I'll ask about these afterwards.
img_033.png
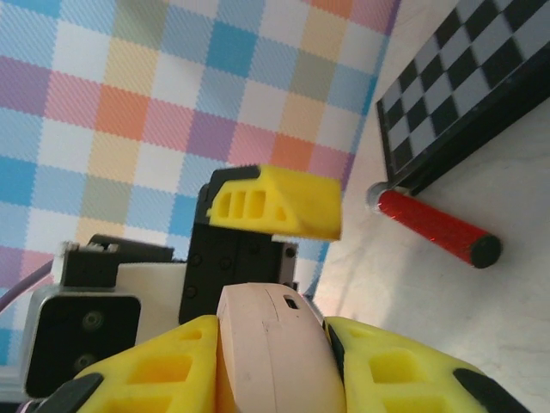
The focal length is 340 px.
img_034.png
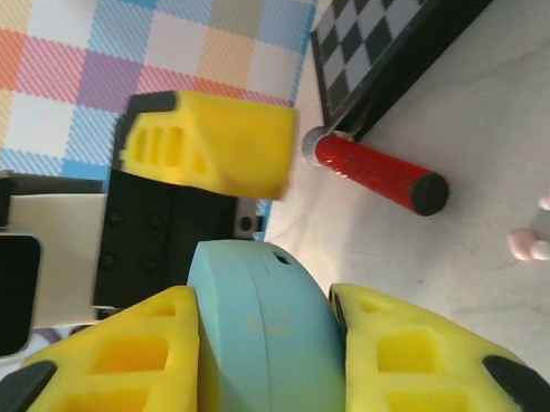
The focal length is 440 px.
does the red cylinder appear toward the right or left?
right
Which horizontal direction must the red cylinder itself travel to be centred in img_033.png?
left
